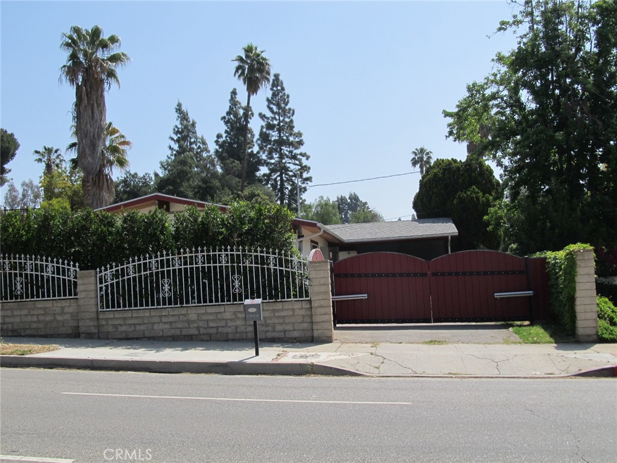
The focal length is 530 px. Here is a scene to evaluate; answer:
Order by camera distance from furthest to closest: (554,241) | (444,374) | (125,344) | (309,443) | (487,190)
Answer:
(487,190)
(554,241)
(125,344)
(444,374)
(309,443)

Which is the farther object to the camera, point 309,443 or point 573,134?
point 573,134

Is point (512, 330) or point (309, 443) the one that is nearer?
point (309, 443)

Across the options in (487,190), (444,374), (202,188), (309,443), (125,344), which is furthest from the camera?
(202,188)

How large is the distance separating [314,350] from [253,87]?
32.5 metres

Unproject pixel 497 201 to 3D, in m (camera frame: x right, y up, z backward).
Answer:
(7.92, 1.27, -22.31)

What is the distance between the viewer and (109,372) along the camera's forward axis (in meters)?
9.48

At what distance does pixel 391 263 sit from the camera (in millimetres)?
13305

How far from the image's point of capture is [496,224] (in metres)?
20.5

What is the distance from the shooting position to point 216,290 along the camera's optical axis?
12.3 m

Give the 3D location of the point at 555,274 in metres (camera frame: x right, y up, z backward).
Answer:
(5.58, -0.96, -12.07)

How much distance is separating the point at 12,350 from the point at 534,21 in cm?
1887

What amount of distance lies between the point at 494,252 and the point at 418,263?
1.86 meters

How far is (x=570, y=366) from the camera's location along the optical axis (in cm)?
902

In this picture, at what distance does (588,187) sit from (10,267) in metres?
17.8

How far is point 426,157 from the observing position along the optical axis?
2586 inches

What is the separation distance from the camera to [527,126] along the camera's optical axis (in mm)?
18672

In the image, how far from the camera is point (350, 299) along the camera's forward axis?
521 inches

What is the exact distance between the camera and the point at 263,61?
40.1 metres

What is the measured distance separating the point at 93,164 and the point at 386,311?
16.5 metres

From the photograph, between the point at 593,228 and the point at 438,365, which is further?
the point at 593,228

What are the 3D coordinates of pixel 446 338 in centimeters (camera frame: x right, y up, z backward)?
(305, -236, -1178)

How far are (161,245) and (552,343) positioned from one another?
8.91 meters
